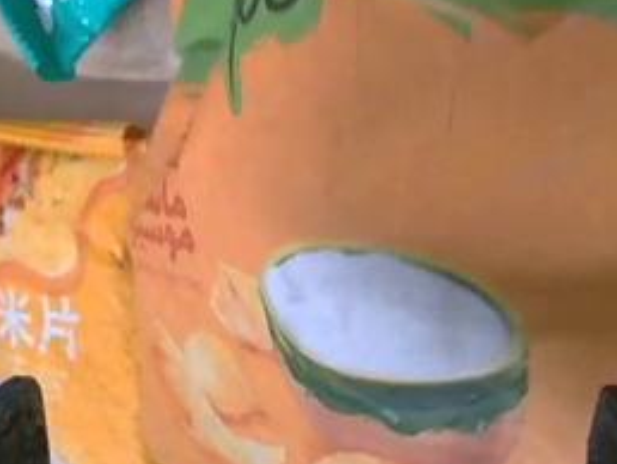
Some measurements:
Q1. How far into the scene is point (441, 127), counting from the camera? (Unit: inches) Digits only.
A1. 4.1

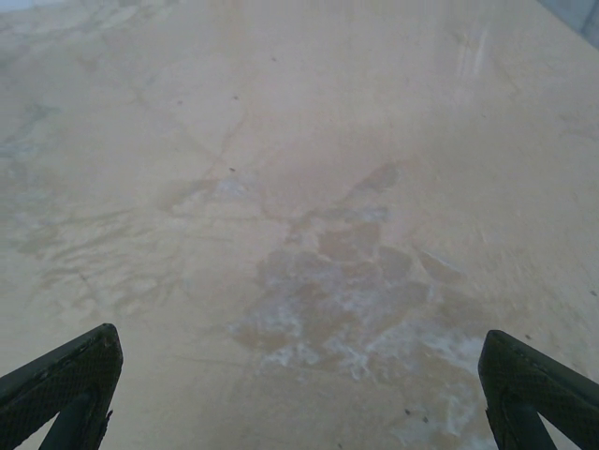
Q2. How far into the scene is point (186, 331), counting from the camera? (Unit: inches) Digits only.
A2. 6.0

